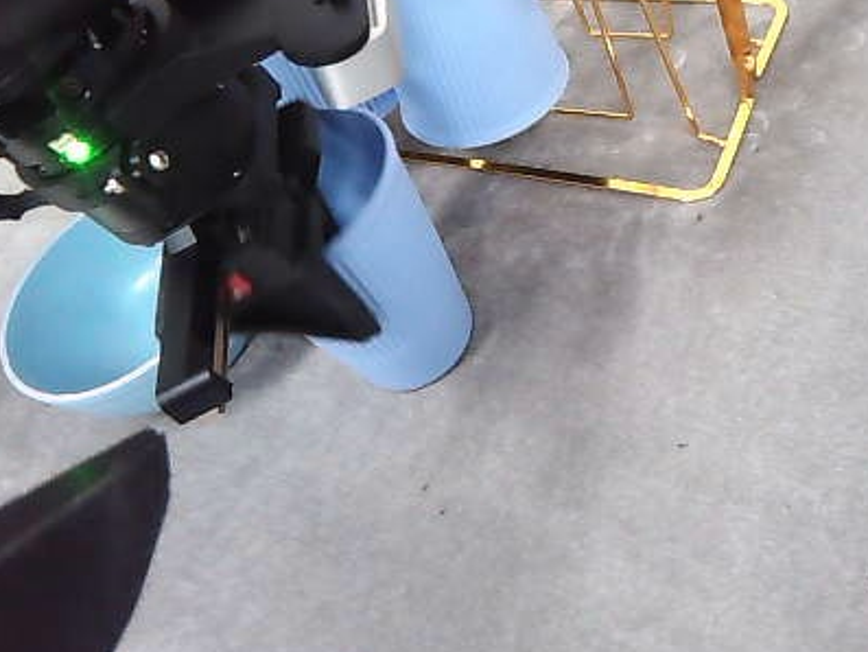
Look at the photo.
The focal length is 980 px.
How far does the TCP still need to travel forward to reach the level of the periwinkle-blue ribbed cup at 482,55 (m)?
That'd be 0.309 metres.

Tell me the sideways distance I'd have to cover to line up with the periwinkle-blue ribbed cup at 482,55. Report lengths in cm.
From here, 2.1 centimetres to the left.

